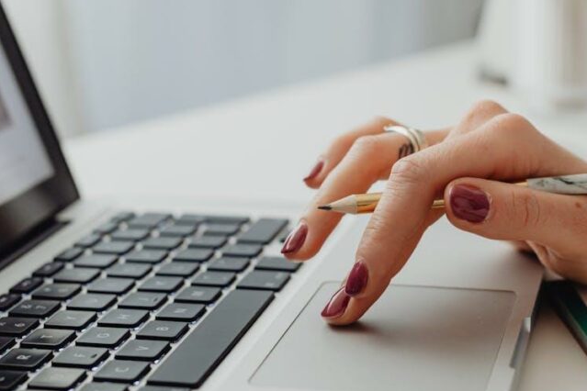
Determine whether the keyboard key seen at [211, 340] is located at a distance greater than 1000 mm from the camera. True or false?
False.
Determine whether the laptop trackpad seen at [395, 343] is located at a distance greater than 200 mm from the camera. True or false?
True.
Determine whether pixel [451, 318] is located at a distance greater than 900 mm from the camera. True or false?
False.
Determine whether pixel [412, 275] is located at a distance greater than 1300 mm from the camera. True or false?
False.
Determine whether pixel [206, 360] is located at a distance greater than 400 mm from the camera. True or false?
True.
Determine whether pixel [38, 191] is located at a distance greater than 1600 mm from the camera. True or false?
False.
